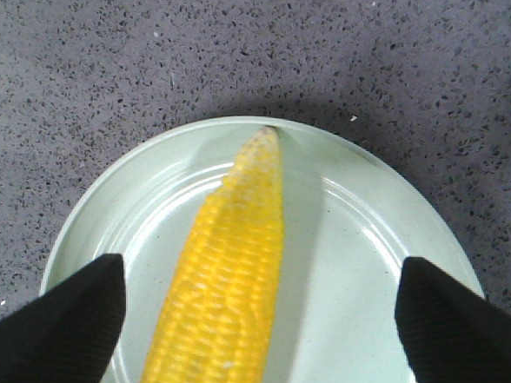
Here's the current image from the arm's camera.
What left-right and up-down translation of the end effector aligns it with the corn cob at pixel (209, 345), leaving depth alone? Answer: Move 2.0 cm to the left and 4.2 cm down to align with the corn cob at pixel (209, 345).
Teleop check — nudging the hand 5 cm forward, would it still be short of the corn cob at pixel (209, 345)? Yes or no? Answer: No.
